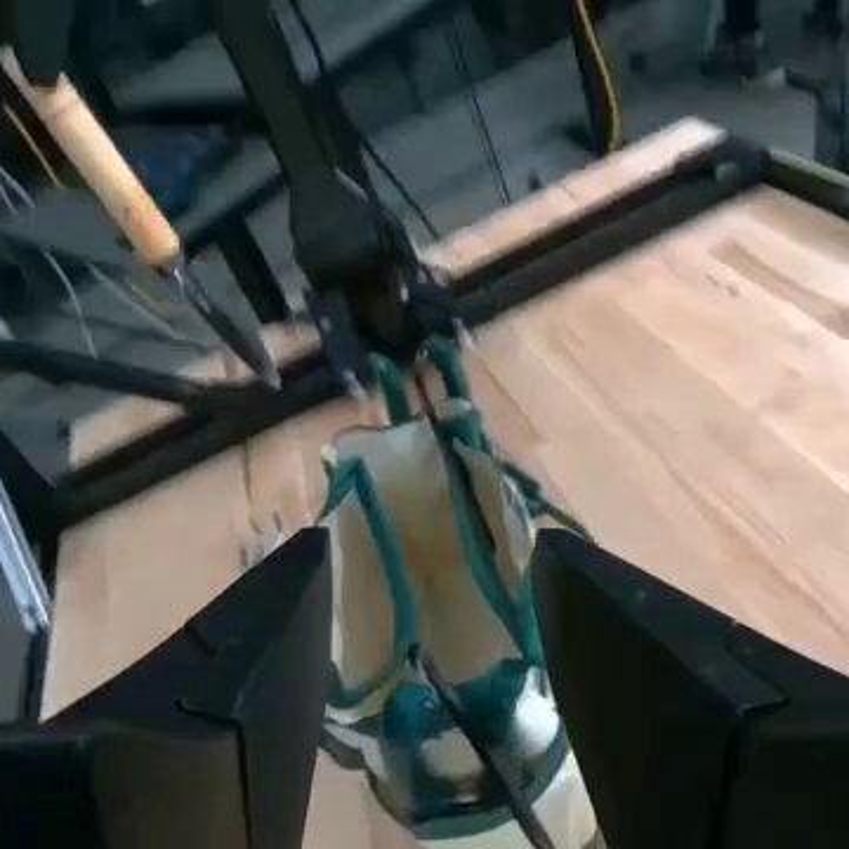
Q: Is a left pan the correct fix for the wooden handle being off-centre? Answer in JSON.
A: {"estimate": "yes"}
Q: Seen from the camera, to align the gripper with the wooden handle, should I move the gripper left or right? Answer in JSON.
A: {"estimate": "left"}
